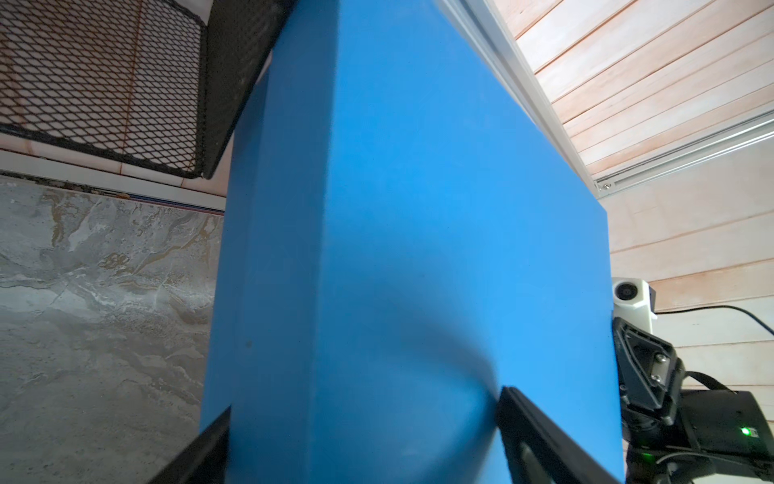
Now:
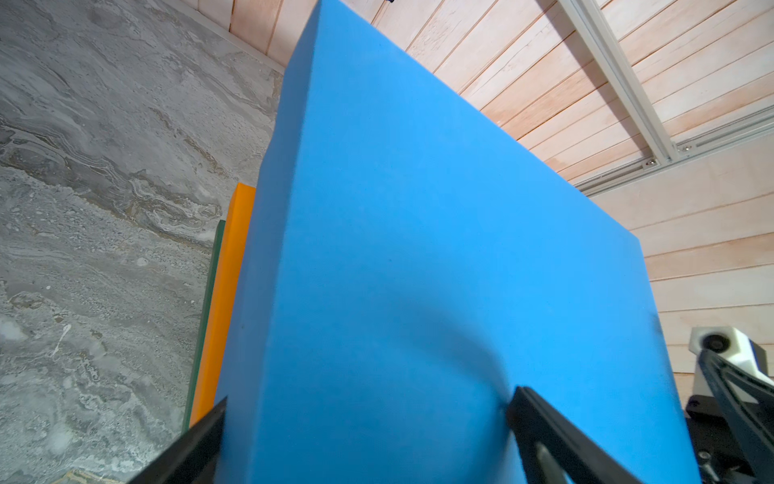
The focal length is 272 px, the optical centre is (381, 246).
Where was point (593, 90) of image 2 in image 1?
hidden
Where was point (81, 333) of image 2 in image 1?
out of view
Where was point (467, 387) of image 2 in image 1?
moved
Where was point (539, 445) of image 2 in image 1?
on the gripper
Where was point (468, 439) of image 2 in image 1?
moved
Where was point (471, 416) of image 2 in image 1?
moved
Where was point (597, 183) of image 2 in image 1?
hidden
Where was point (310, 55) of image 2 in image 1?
moved
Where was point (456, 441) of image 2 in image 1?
moved
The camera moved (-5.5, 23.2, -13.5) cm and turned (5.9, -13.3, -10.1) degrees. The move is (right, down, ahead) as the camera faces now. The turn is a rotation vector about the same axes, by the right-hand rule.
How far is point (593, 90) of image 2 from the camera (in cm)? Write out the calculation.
Same point in image 1: hidden, so can't triangulate
Estimated depth ≈ 54.2 cm
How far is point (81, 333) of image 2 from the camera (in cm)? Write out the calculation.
Same point in image 1: out of view, so can't triangulate
Estimated depth ≈ 28.3 cm
